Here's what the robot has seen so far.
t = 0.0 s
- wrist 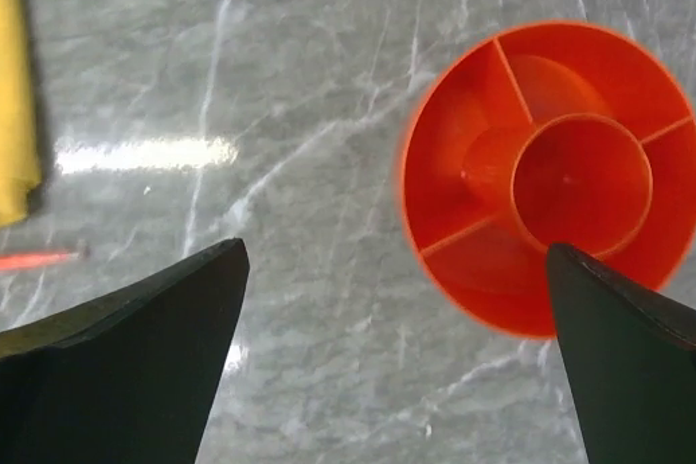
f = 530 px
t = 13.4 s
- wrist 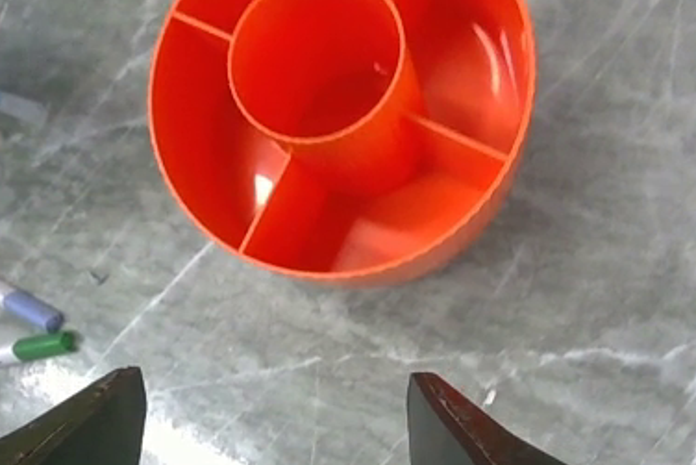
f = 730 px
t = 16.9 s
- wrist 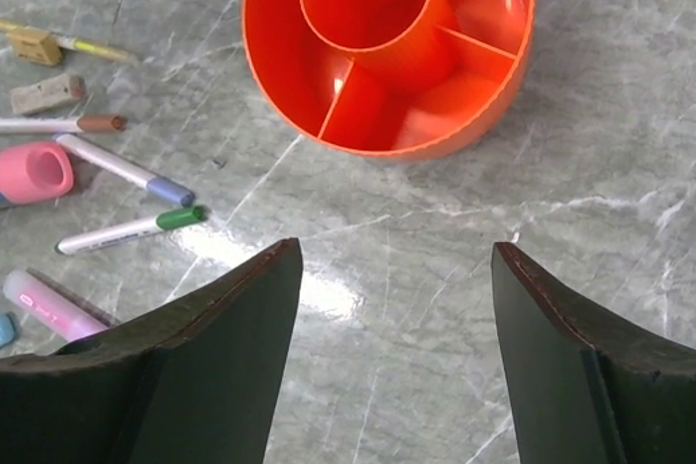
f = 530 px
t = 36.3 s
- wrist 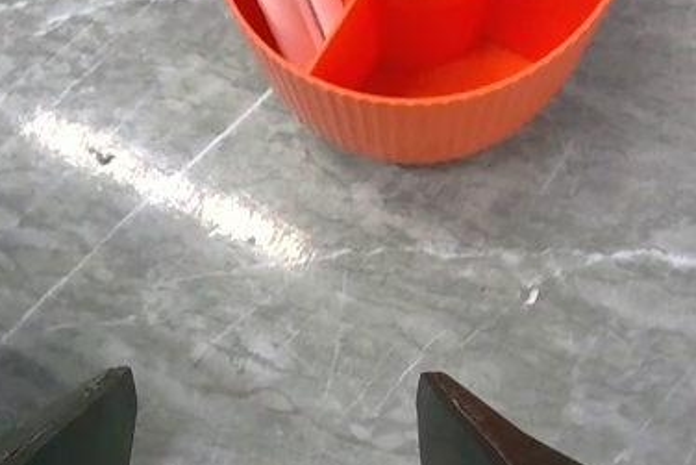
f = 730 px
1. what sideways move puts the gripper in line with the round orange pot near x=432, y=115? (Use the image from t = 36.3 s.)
Maybe 50 millimetres right.
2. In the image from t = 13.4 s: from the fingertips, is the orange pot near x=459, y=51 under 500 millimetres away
yes
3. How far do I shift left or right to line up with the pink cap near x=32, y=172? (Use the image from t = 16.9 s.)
264 millimetres left, more or less.
